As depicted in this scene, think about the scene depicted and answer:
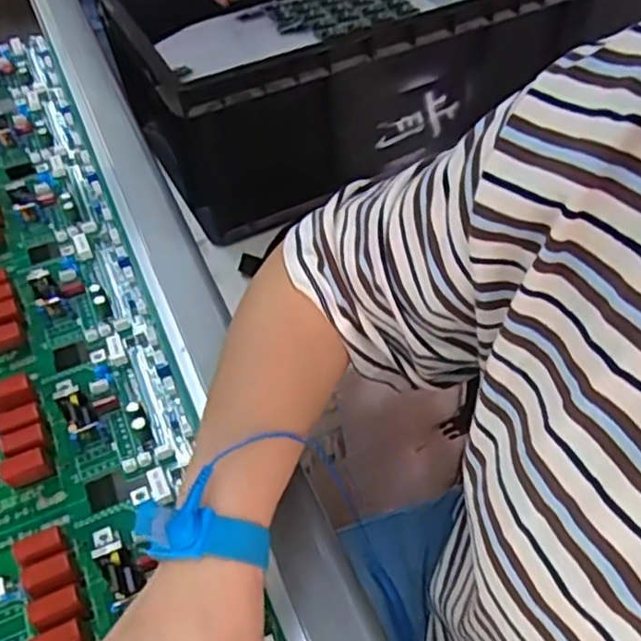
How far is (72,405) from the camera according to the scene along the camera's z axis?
455 millimetres

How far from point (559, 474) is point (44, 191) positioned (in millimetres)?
526

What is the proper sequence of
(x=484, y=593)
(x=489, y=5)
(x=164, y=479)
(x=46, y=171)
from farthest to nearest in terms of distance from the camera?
(x=489, y=5) > (x=46, y=171) > (x=164, y=479) > (x=484, y=593)

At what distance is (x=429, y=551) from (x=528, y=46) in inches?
27.40

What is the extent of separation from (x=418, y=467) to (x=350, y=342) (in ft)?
2.06

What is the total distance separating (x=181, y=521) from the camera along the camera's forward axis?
1.041 ft

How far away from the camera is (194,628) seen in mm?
294

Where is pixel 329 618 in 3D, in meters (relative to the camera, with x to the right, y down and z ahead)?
(0.006, 0.165, 0.371)

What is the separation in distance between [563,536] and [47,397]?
14.60 inches

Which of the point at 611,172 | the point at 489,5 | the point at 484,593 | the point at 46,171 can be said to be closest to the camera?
the point at 611,172

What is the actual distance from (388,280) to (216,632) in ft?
0.62

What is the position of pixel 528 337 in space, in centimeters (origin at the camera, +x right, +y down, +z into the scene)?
(8.8, 0.7, 27.9)

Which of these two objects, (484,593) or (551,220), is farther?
(484,593)

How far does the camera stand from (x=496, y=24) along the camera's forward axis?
0.85 metres

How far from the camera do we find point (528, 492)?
0.875ft

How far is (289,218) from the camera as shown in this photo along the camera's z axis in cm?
91.5

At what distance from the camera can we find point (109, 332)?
51.9 cm

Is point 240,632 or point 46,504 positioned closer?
point 240,632

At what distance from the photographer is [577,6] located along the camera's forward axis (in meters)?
0.89

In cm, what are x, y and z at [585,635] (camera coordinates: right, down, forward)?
(9.7, 11.6, 23.8)

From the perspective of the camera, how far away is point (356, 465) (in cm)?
88.6

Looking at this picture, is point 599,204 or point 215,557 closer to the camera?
point 599,204

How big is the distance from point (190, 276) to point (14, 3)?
0.73m
